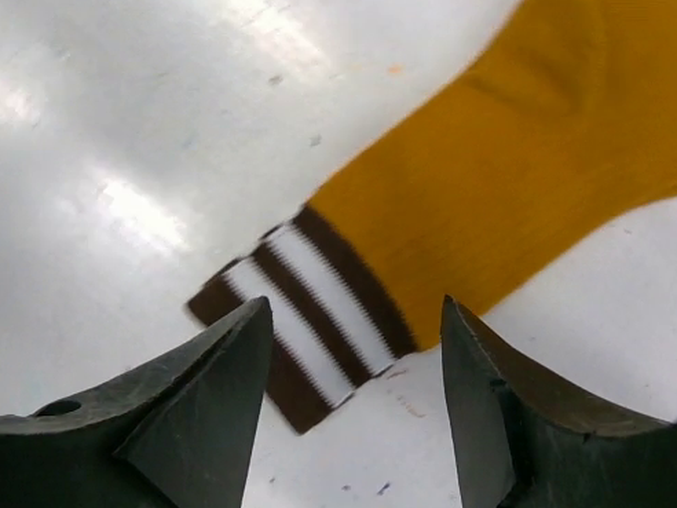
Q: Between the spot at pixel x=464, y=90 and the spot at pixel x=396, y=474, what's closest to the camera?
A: spot at pixel x=464, y=90
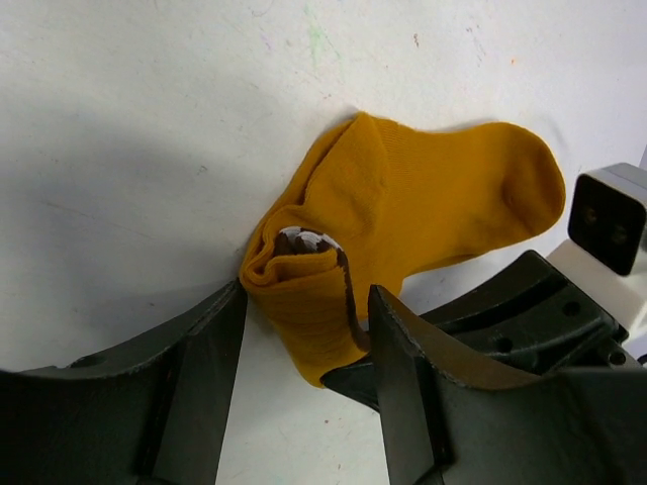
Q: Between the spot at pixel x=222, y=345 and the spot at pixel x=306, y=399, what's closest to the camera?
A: spot at pixel x=222, y=345
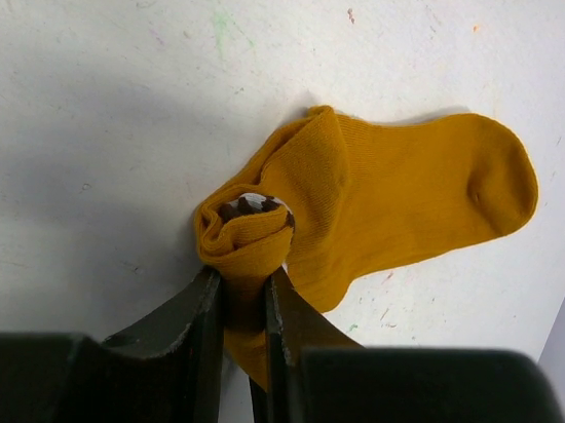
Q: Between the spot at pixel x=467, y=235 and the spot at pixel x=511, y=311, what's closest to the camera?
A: spot at pixel x=467, y=235
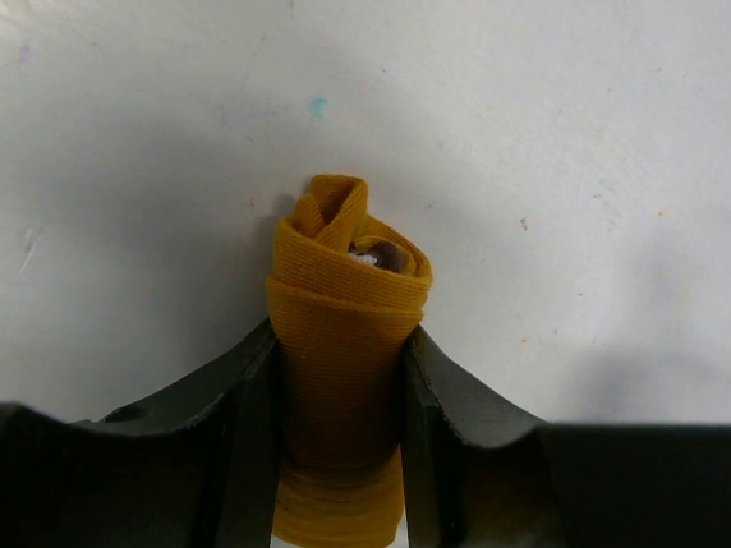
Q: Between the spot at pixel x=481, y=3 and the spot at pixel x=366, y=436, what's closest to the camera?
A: spot at pixel x=366, y=436
